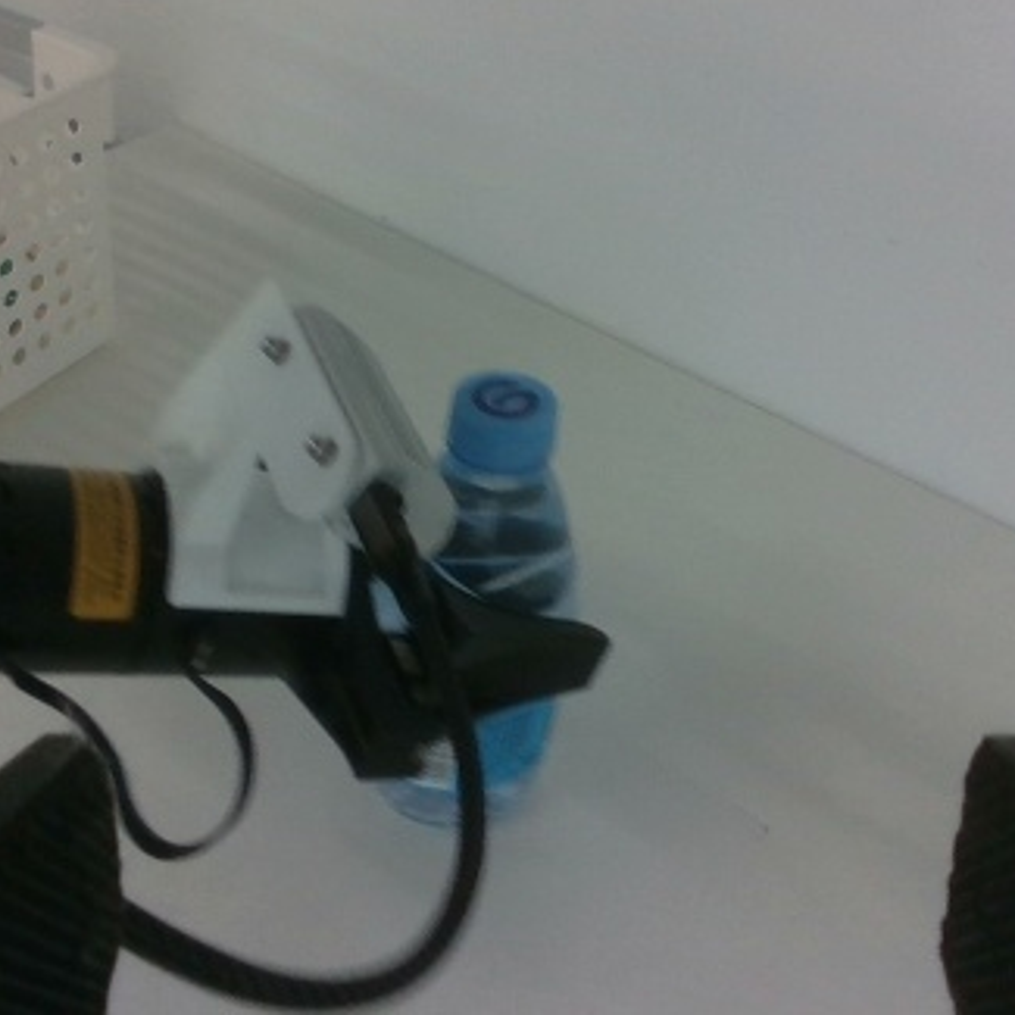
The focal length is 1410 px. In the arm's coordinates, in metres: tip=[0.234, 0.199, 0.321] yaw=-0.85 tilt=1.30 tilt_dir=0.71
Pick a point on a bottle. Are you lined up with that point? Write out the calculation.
Bottle: pixel (491, 560)
Where the gripper would land if lowered vertically: below the picture
Gap right in the picture ≈ 0.004 m
Gap up in the picture ≈ 0.220 m
Picture right, in the arm's axes = (cos(yaw), sin(yaw)) = (cos(-0.85), sin(-0.85)) = (0.660, -0.751)
Picture up, in the arm's axes = (-sin(yaw), cos(yaw)) = (0.751, 0.660)
Move = gap right × picture right + gap up × picture up = 0.004 × (0.660, -0.751) + 0.220 × (0.751, 0.660) = (0.168, 0.142) m
New position = tip + move = (0.234, 0.199) + (0.168, 0.142) = (0.402, 0.341) m
Length of the move = √(0.168² + 0.142²) = 0.220 m
Lined up (within 0.02 m)? 0.220 ≥ 0.02, so no
